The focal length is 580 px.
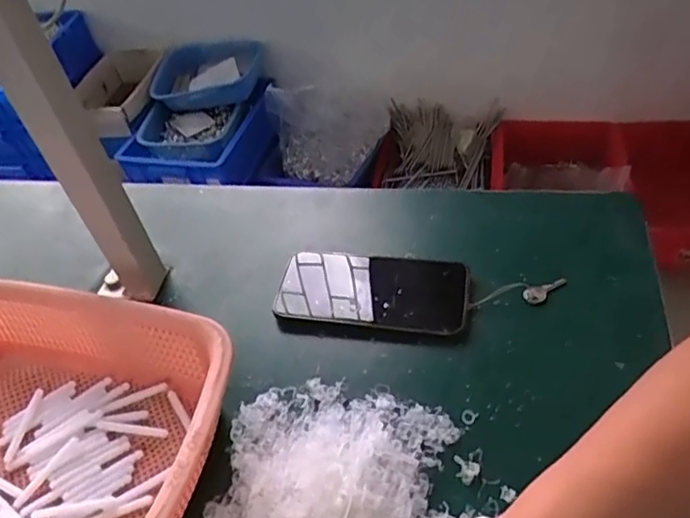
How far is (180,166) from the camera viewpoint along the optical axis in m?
1.334

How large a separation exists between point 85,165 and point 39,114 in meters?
0.047

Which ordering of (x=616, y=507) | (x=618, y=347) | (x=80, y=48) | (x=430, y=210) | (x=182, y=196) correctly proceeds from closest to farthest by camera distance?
1. (x=616, y=507)
2. (x=618, y=347)
3. (x=430, y=210)
4. (x=182, y=196)
5. (x=80, y=48)

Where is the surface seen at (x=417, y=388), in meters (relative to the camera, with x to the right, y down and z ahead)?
(0.054, 0.097, 0.432)

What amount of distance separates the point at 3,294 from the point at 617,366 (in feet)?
1.550

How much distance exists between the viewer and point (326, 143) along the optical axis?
4.557 ft

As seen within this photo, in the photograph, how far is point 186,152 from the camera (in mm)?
1343

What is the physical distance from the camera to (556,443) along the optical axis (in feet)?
1.285

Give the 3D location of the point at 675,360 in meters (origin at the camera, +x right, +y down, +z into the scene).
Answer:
(0.200, 0.061, 0.349)

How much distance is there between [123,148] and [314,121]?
1.528ft

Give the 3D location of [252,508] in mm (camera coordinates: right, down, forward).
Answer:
(-59, 159, 368)

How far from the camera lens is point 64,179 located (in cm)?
43.8

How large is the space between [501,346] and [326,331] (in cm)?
14.0

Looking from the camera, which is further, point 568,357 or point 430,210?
point 430,210

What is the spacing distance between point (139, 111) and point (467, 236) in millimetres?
1104

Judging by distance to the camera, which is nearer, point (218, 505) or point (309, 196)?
point (218, 505)

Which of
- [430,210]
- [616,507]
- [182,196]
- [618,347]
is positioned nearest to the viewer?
[616,507]

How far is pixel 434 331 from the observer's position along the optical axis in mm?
459

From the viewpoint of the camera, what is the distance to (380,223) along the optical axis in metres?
0.555

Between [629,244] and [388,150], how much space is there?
972 millimetres

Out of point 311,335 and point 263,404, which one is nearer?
point 263,404

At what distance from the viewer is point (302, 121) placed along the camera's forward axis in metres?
1.327

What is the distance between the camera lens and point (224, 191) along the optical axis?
610 mm
